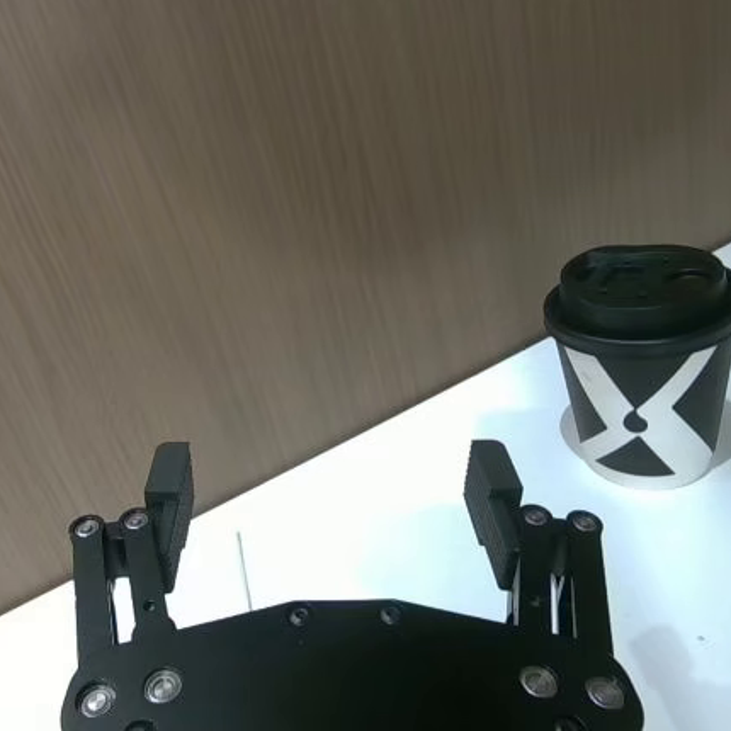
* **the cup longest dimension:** 12.1 centimetres
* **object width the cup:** 8.0 centimetres
